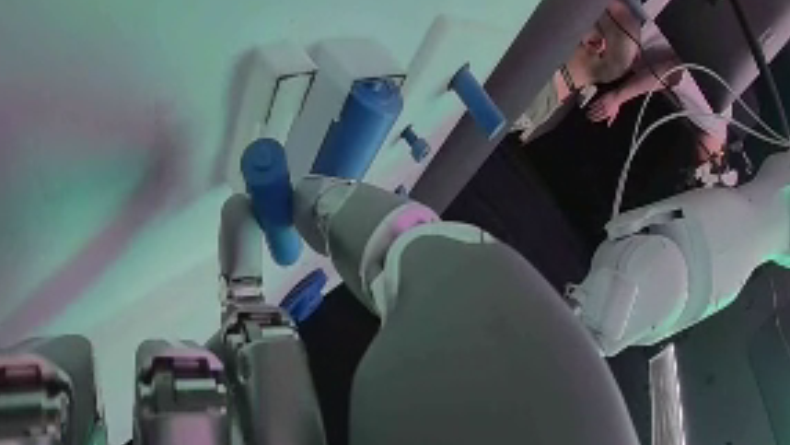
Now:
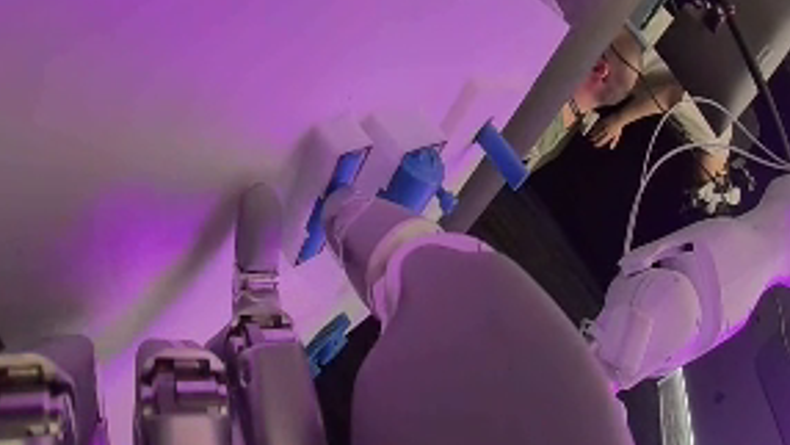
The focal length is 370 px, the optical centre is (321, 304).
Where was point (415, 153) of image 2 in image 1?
[368, 82]
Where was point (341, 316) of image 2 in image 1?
[316, 272]
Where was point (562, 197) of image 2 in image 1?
[558, 170]
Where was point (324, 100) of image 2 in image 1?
[261, 23]
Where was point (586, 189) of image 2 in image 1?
[583, 163]
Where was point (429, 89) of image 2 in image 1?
[389, 22]
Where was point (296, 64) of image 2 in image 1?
out of view
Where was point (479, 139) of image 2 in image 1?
[454, 85]
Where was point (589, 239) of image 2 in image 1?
[585, 213]
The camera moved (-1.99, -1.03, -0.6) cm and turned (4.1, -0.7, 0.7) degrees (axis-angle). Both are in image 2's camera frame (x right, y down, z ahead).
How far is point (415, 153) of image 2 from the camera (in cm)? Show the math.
In image 1: (368, 82)
Lens distortion: too large to triangulate
Depth by eye ≈ 15.0 cm
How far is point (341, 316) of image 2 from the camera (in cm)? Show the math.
In image 1: (316, 272)
Lens distortion: small
With the camera's turn undone = (316, 272) rotated by (-4.1, 0.7, -0.7) degrees = (320, 299)
Parallax in x = 320 - 341 = -21 px
Pixels from centre = 320 - 321 = -1 px
Depth = (focal length · move right - pixels from centre · move ahead) / parallax = (370 · (-1.99) - (-1) · (-0.6)) / (-21) = (-736.3 - 0.6) / (-21) = -736.9 / (-21) = 35.1 cm
